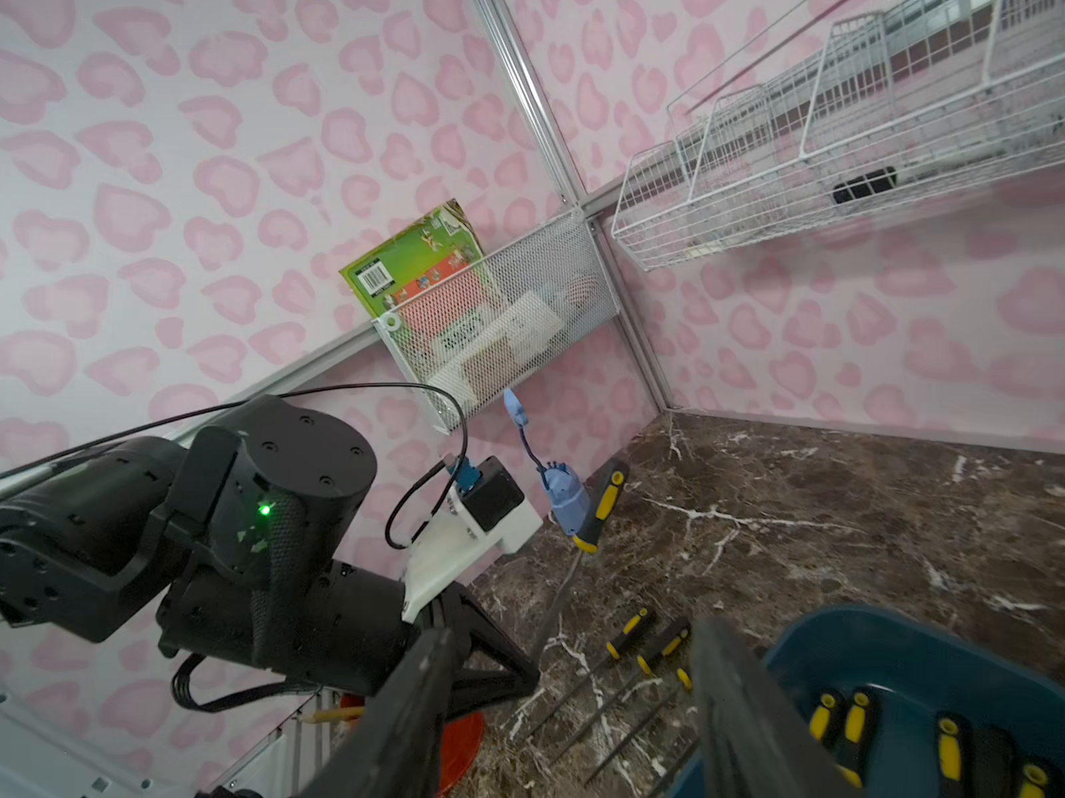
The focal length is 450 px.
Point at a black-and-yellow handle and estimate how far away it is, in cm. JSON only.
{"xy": [673, 636], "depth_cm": 43.1}
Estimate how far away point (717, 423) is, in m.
0.749
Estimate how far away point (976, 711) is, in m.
0.276
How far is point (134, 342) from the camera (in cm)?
55.3
